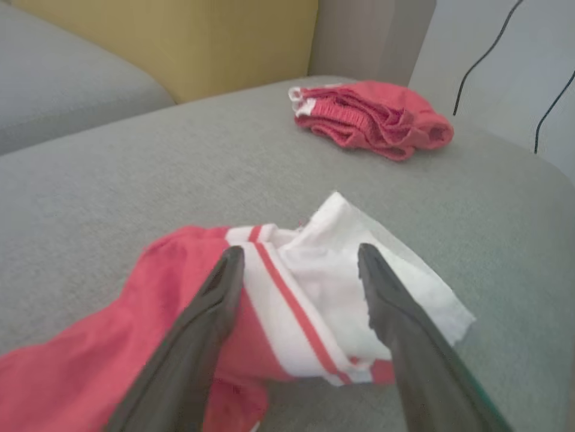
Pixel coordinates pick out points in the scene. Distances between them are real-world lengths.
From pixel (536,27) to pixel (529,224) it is 583 mm.
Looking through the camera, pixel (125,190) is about 231 mm away.
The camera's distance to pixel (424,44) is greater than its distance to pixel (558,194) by 425 mm.
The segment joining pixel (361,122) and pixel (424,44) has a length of 642 mm.
